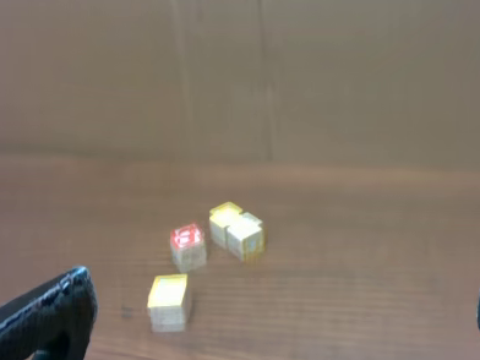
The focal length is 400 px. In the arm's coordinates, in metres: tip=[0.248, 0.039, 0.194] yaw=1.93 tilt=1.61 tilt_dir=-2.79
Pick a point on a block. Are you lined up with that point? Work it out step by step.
Block: pixel (187, 244)
Going straight down, the gripper lands: below the picture
Offset right in the picture ≈ -0.114 m
Offset up in the picture ≈ 0.274 m
Picture right, in the arm's axes = (cos(yaw), sin(yaw)) = (cos(1.93), sin(1.93)) = (-0.352, 0.936)
Picture up, in the arm's axes = (-sin(yaw), cos(yaw)) = (-0.936, -0.352)
Move = offset right × picture right + offset up × picture up = -0.114 × (-0.352, 0.936) + 0.274 × (-0.936, -0.352) = (-0.216, -0.203) m
Goal = tip + move = (0.248, 0.039) + (-0.216, -0.203) = (0.032, -0.164) m
Length of the move = √((-0.216)² + (-0.203)²) = 0.296 m
Lined up (within 0.02 m)? 0.296 ≥ 0.02, so no
